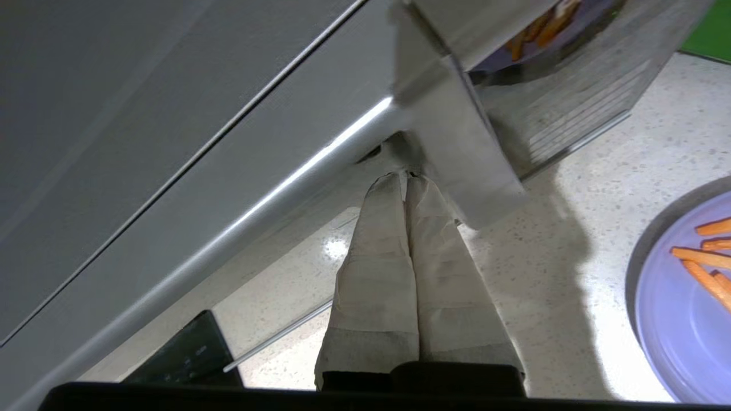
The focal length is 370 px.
the plate located at <685, 319> distance from the surface at <577, 297>: 7.5 centimeters.
the plate located at <685, 319> distance to camera: 28.4 centimeters.
the surface at <609, 179> / the surface at <667, 218> distance: 5.2 centimeters.
the surface at <688, 274> → the surface at <547, 177> length: 12.9 centimeters.
